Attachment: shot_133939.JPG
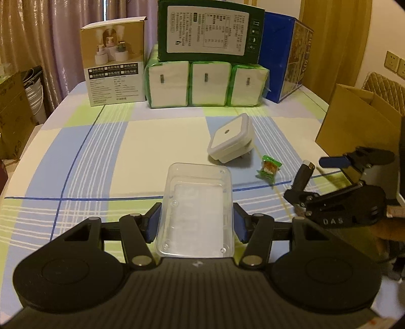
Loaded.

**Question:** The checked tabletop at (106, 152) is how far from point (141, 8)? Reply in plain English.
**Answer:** The 3D distance between point (141, 8) and the checked tabletop at (106, 152) comes to 119.5 cm.

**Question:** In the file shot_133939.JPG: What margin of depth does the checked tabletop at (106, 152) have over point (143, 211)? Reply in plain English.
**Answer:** The additional distance from the camera to the checked tabletop at (106, 152), beyond point (143, 211), is 6.6 cm.

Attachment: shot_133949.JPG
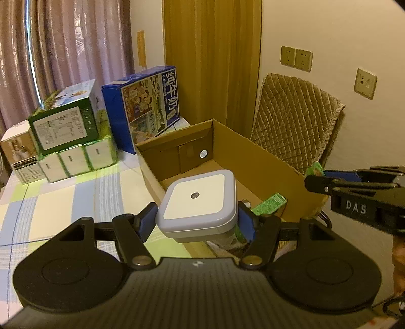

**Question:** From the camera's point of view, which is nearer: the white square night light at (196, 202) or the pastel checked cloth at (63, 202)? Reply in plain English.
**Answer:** Between the pastel checked cloth at (63, 202) and the white square night light at (196, 202), the nearer to the camera turns out to be the white square night light.

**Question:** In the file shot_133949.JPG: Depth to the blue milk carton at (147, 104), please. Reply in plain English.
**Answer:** From the lens, the blue milk carton at (147, 104) is about 57.1 cm away.

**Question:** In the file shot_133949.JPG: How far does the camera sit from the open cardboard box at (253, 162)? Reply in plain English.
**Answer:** In camera coordinates, the open cardboard box at (253, 162) has a depth of 40.8 cm.

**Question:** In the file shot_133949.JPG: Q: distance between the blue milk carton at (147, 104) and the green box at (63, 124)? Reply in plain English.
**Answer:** Between the blue milk carton at (147, 104) and the green box at (63, 124), the distance is 26.9 cm.

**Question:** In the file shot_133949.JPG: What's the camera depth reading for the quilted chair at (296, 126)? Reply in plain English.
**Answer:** The range from the camera to the quilted chair at (296, 126) is 71.9 cm.

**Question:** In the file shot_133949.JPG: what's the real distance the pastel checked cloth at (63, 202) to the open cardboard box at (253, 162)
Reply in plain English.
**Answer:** The distance of the pastel checked cloth at (63, 202) from the open cardboard box at (253, 162) is about 50.3 cm.

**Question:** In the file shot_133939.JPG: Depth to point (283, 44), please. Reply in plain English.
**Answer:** The estimated depth of point (283, 44) from the camera is 34.0 cm.

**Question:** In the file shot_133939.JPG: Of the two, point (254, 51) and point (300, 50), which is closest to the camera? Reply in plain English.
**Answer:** Depth-wise, of point (254, 51) and point (300, 50), the nearer is point (254, 51).

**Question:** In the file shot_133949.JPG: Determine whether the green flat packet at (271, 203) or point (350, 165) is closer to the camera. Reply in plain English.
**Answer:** Of the green flat packet at (271, 203) and point (350, 165), the camera is closer to the green flat packet at (271, 203).

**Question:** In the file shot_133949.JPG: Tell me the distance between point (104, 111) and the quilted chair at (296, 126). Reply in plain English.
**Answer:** As the crow flies, point (104, 111) to the quilted chair at (296, 126) is 78.2 cm.

